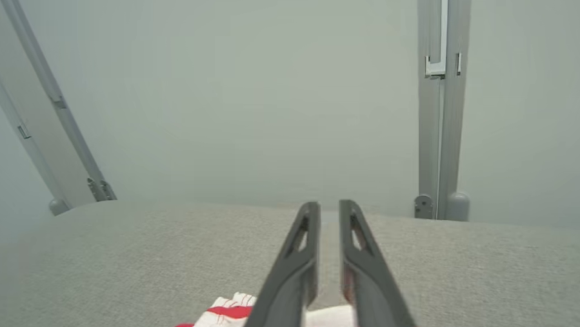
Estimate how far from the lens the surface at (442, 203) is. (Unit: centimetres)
62.6

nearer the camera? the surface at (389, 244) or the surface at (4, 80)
surface at (389, 244)

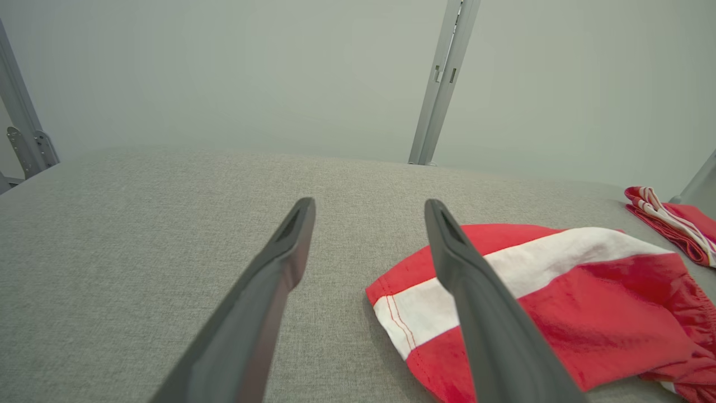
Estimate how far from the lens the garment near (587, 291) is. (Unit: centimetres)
20.1

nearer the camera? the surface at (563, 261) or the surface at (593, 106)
surface at (563, 261)

